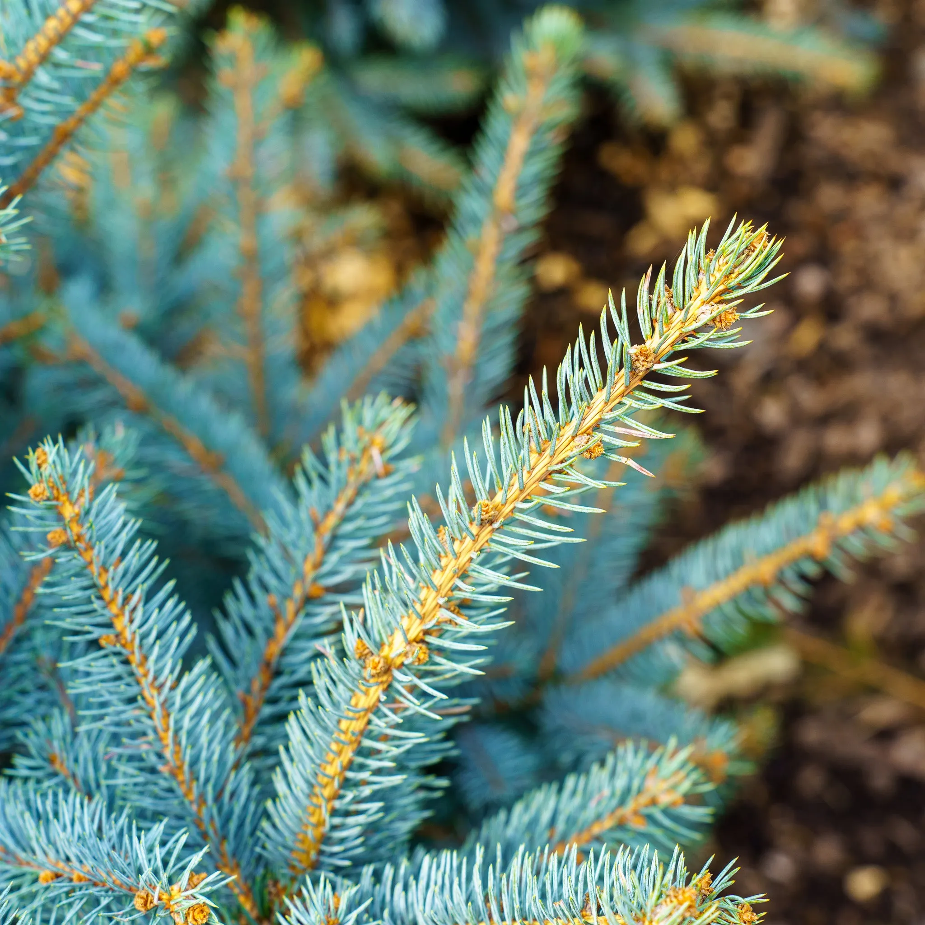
Q: Compare pixel (203, 718) with the orange-brown stem at (465, 554): which one is closer to the camera? Tell me briefly.
A: The orange-brown stem at (465, 554), by the look of it.
Q: From where this photo was taken, how far away is the conifer sprig at (475, 530), in cm? Tell me briefly.
A: The depth is 22.3cm.
Q: What depth would a depth sensor at the camera report for pixel (738, 248), in cm? Tell me briefly.
A: Roughly 20.9cm from the viewpoint.
Q: When you look at this picture and think about how far things are from the camera, which would you say is nearer, pixel (606, 793) or pixel (431, 588)? Tell me briefly.
A: Pixel (431, 588) is the nearer one.
Q: Give me the direct distance from the conifer sprig at (475, 530) to the orange-brown stem at (465, 554). Measure in cm. Tell me briefly.
A: 0.5cm or so.
